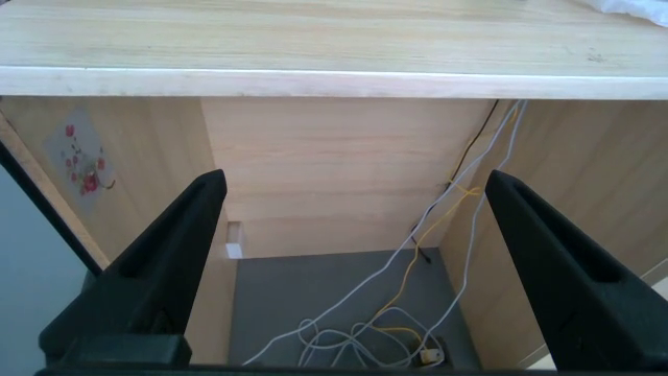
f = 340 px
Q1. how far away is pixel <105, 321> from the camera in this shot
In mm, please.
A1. 71 millimeters.

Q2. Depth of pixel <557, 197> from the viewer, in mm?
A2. 718 millimeters.

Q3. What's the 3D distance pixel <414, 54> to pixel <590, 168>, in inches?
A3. 23.0 inches.

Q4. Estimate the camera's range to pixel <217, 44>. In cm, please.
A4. 24.1 centimeters.

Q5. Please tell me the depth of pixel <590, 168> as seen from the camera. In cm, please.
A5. 64.3 centimeters.

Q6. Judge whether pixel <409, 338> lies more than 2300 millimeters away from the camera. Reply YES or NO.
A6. NO.

